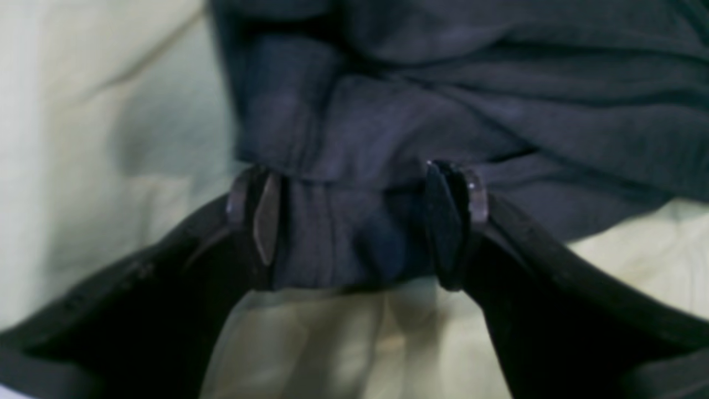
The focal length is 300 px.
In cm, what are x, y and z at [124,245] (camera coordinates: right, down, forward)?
(-7.3, 1.3, 9.3)

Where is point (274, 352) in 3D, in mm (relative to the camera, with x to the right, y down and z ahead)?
(-29, 51, 102)

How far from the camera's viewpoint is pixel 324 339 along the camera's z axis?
0.106 meters

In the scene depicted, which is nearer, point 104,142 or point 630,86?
point 104,142

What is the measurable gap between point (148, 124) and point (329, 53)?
66 millimetres

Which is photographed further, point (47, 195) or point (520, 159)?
point (520, 159)

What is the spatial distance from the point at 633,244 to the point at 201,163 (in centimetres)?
19.7

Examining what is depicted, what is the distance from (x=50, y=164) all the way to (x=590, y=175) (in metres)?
0.206

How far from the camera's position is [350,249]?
10.5 centimetres

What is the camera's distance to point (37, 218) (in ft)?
0.285

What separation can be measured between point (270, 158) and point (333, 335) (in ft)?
0.215

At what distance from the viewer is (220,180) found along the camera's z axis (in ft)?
0.333

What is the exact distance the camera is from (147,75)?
9.9 cm

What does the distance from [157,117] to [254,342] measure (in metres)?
0.082

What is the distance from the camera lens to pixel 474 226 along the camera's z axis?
7.3cm

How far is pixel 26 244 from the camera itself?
86 mm

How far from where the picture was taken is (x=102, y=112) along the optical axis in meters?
0.094

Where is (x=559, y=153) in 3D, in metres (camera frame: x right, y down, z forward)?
(0.087, -0.022, 0.132)

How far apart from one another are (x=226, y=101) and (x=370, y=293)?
8.3 centimetres

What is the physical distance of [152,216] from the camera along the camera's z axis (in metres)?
0.096
